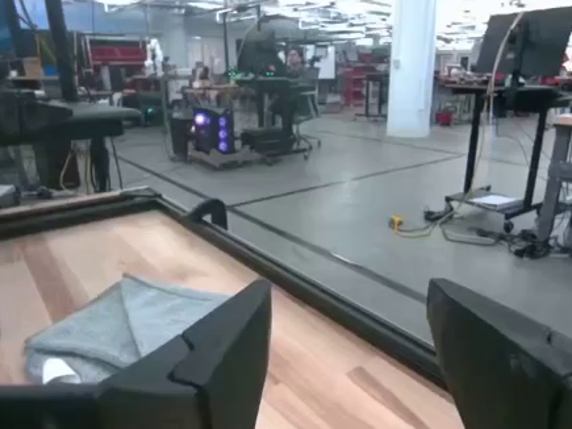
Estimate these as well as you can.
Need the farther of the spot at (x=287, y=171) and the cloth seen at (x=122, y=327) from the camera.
spot at (x=287, y=171)
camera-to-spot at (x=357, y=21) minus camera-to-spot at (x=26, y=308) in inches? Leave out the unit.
187.1
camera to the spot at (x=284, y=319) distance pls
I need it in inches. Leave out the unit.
17.6
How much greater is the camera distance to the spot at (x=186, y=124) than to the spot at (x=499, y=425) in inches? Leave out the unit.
188.2
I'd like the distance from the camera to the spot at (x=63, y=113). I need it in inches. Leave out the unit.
26.6
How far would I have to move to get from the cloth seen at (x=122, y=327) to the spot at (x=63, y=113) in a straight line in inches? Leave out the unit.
16.2
